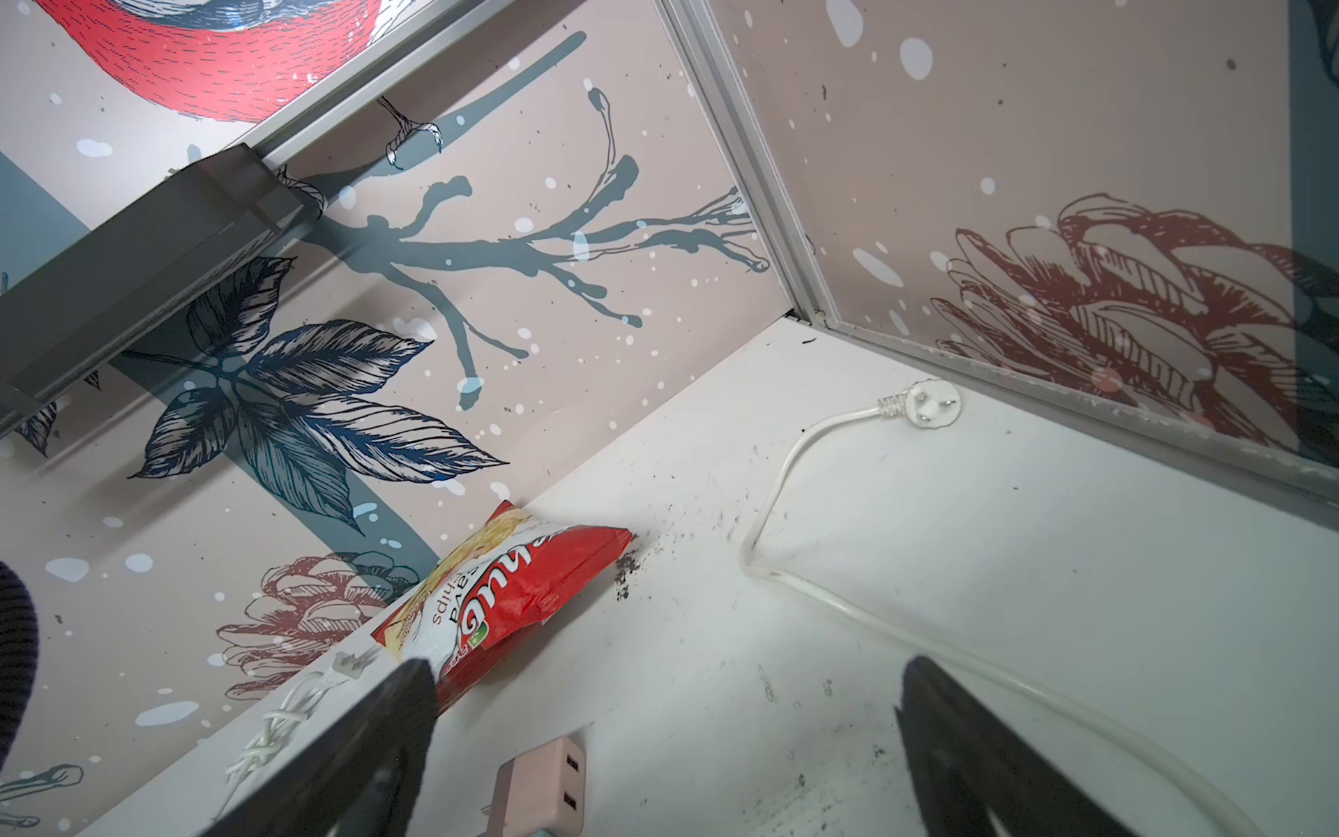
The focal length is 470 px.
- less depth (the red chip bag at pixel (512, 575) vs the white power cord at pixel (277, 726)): The red chip bag
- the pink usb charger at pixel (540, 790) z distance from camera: 247 mm
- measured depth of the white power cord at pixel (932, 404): 315 mm
